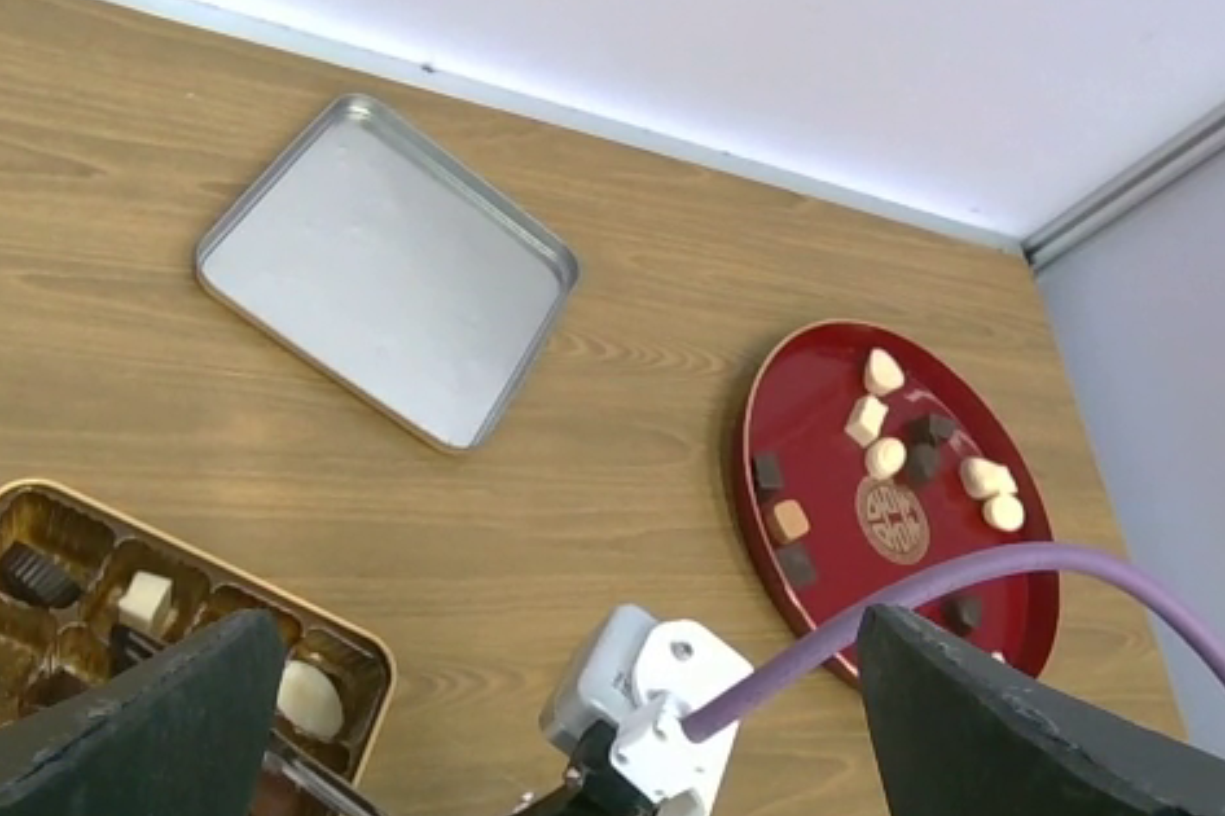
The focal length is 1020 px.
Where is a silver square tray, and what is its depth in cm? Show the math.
Position in the image: (387, 262)
Endpoints: (263, 175), (530, 362)
Size in the image = √((530 - 263)² + (362 - 175)²) = 326 px
Physical size ≈ 18.8 cm
Distance from the camera = focal length × physical size / size in the image = 1020 × 18.8 / 326 = 58.8 cm
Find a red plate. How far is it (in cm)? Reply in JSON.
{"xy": [874, 529], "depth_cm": 71.6}
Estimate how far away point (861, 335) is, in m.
0.765
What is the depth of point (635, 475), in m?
0.635
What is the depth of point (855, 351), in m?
0.772
